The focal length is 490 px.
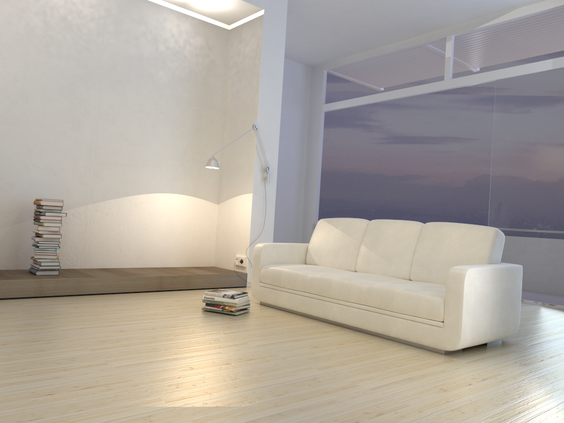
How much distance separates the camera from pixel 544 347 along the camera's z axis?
138 inches

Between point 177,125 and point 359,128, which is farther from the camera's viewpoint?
point 359,128

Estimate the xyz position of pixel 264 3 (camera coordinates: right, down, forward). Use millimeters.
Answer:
(-208, -2421, 5687)

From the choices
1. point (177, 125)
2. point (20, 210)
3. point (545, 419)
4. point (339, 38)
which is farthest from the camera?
point (339, 38)

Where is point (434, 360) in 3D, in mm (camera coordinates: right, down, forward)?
(926, 903, 2959)

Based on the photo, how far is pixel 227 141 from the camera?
6.11 meters

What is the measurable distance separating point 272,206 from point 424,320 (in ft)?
9.68

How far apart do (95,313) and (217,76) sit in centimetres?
350

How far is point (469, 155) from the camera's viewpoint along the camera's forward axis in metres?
11.4

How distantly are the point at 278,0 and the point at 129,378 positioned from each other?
4.89 m

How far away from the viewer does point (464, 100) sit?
1141 cm

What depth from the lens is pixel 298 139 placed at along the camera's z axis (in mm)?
8644

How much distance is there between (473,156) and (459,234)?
833 cm

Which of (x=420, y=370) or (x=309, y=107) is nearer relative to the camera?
(x=420, y=370)

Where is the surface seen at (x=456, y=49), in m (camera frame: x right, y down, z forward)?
(2.60, -2.41, 7.28)

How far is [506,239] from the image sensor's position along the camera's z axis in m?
5.98

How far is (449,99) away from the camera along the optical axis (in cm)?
1147

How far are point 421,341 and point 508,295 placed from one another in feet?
2.42

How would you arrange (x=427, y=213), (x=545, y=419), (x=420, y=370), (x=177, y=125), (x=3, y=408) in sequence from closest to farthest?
(x=3, y=408), (x=545, y=419), (x=420, y=370), (x=177, y=125), (x=427, y=213)

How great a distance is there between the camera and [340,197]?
465 inches

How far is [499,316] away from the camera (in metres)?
3.31

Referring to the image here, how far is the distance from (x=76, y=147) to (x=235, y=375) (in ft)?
11.6

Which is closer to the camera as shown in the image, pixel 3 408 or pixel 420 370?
pixel 3 408
